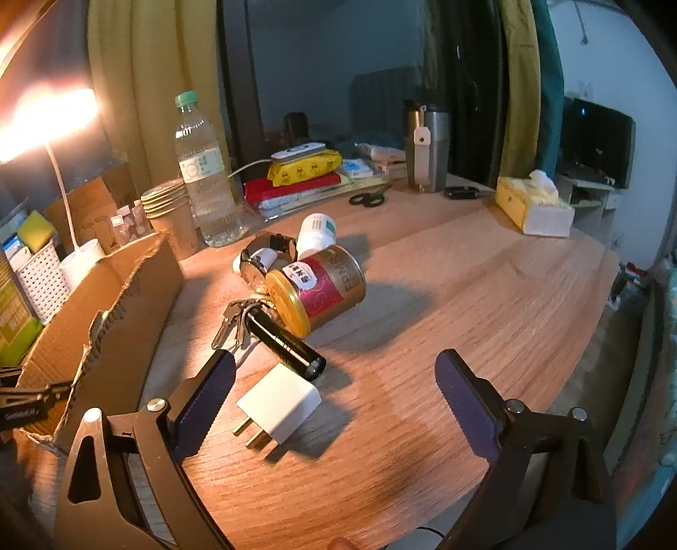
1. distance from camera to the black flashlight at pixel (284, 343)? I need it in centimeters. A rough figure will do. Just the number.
18
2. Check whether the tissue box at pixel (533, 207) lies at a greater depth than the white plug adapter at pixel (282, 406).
Yes.
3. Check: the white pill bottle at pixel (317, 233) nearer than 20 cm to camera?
No.
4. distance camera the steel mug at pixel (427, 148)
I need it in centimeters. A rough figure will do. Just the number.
37
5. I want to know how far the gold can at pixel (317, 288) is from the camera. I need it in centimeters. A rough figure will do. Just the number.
18
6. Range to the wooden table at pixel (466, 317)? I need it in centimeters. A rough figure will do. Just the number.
20
